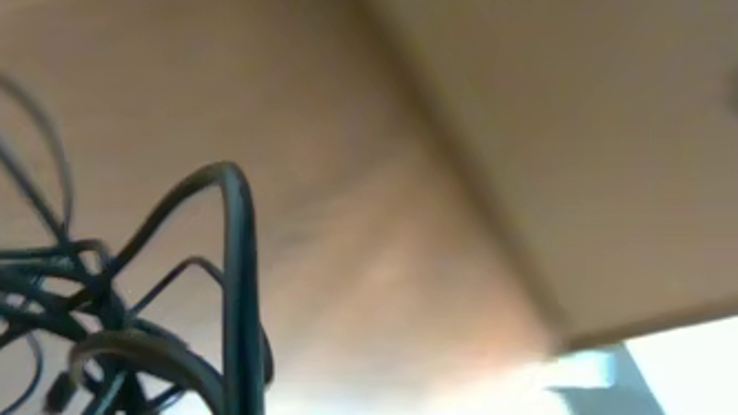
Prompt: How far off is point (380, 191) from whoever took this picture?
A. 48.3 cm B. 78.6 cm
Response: B

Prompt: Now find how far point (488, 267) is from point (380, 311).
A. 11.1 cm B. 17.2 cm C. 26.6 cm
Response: C

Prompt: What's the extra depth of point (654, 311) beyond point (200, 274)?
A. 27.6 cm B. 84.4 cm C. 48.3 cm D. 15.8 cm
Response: C

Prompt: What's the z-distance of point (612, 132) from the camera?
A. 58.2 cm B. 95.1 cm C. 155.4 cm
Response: B

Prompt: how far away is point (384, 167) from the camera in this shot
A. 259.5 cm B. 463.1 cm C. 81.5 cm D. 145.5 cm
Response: C

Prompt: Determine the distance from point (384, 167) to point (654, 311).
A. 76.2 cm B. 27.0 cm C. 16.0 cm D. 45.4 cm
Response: D

